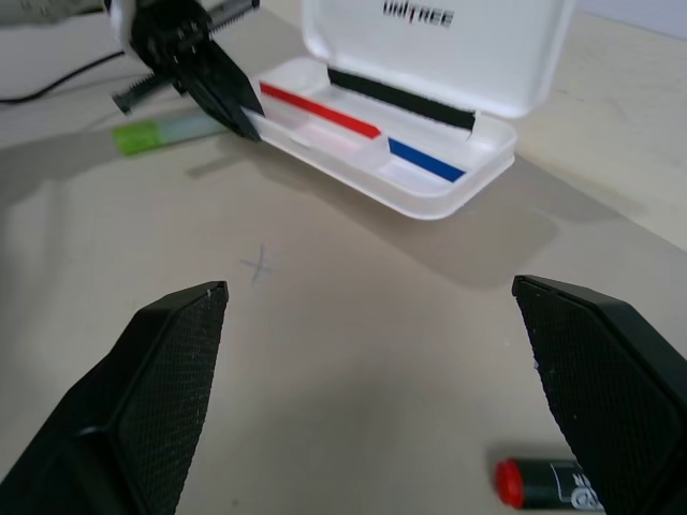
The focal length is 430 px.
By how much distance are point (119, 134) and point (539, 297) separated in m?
0.34

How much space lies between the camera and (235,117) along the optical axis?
309 millimetres

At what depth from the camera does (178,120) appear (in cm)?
35.3

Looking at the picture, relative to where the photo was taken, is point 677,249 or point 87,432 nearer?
point 87,432

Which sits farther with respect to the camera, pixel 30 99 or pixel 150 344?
pixel 30 99

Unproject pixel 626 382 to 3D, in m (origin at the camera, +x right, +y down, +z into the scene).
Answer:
(0.044, 0.019, 0.064)

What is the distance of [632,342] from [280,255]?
0.706 ft

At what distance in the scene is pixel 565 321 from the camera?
8.0 cm

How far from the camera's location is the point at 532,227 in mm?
285

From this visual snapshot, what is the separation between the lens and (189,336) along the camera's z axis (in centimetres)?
7.9

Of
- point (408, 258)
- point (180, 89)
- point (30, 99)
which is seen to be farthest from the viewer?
point (30, 99)

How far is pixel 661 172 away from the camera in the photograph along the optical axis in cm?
33.7

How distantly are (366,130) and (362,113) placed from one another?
0.119 ft

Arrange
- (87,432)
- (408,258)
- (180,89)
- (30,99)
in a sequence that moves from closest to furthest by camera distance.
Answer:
(87,432), (408,258), (180,89), (30,99)

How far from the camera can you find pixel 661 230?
28.9 cm

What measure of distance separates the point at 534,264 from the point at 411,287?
0.08 metres

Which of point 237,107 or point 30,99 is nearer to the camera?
point 237,107

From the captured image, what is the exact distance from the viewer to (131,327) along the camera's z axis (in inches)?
2.82

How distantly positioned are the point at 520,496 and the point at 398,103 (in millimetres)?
282

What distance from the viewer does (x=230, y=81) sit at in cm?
31.1

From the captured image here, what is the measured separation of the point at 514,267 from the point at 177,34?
269 mm

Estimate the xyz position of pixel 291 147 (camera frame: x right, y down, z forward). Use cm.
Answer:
(-3.3, -7.5, 29.2)

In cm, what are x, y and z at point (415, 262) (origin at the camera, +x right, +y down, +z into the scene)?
(4.7, 0.4, 25.8)
